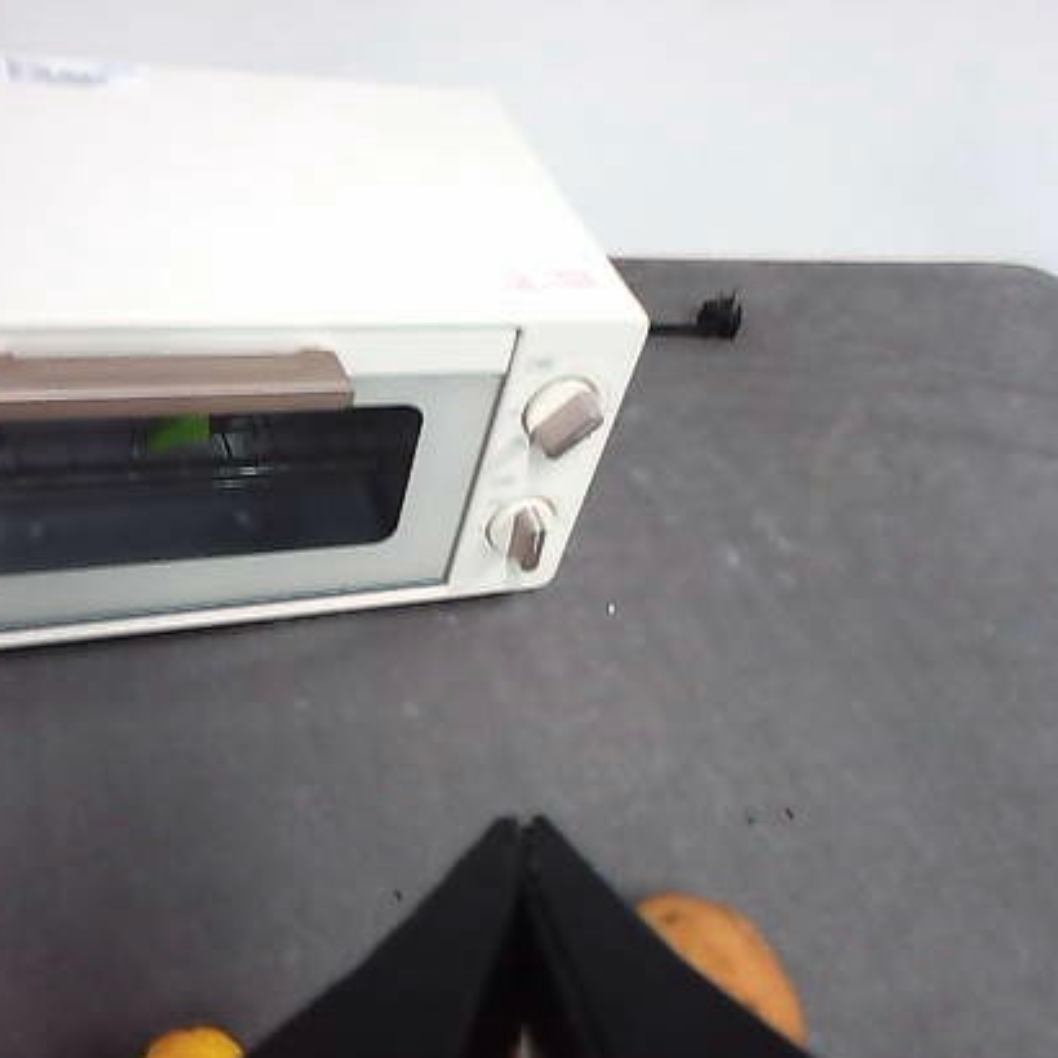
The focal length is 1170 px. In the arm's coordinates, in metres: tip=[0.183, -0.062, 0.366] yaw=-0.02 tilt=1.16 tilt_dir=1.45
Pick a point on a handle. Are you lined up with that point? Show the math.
Handle: pixel (16, 388)
Spot straight below the gripper: below the picture
Offset right in the picture ≈ -0.142 m
Offset up in the picture ≈ 0.275 m
Picture right, in the arm's axes = (cos(yaw), sin(yaw)) = (cos(-0.02), sin(-0.02)) = (1.000, -0.020)
Picture up, in the arm's axes = (-sin(yaw), cos(yaw)) = (0.020, 1.000)
Move = offset right × picture right + offset up × picture up = -0.142 × (1.000, -0.020) + 0.275 × (0.020, 1.000) = (-0.136, 0.278) m
Goal = tip + move = (0.183, -0.062) + (-0.136, 0.278) = (0.047, 0.216) m
Length of the move = √((-0.136)² + 0.278²) = 0.309 m
Lined up (within 0.02 m)? 0.309 ≥ 0.02, so no
